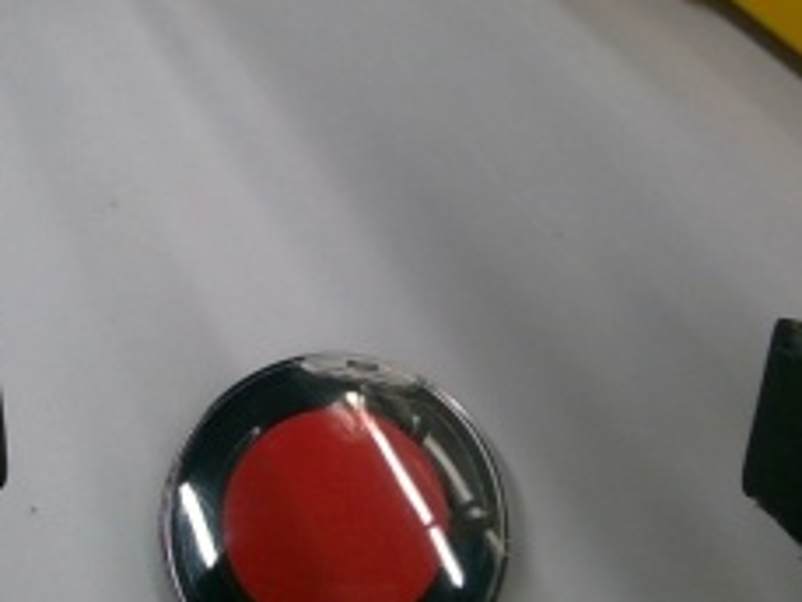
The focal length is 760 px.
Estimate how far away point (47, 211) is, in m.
0.186
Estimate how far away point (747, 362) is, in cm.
15.4
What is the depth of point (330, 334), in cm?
16.4
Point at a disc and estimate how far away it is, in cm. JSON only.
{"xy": [337, 523], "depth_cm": 13.6}
